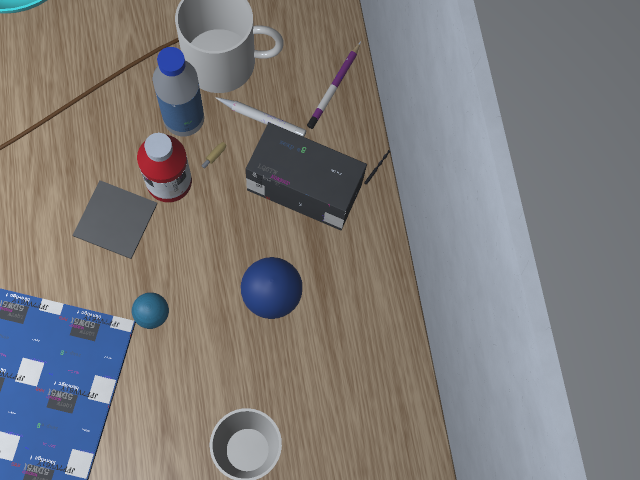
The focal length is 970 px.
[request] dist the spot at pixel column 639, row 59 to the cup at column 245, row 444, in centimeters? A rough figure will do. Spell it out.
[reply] one hundred fifty-five centimetres
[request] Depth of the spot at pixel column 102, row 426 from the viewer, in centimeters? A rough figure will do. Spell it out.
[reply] one hundred twelve centimetres
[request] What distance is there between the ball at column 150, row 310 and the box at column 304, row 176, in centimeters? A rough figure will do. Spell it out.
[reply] twenty-four centimetres
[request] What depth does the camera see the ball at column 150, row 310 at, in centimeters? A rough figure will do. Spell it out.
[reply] one hundred twelve centimetres
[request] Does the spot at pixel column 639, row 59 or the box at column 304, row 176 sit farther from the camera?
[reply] the spot at pixel column 639, row 59
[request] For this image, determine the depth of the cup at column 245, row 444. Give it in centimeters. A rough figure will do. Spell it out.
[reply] one hundred twelve centimetres
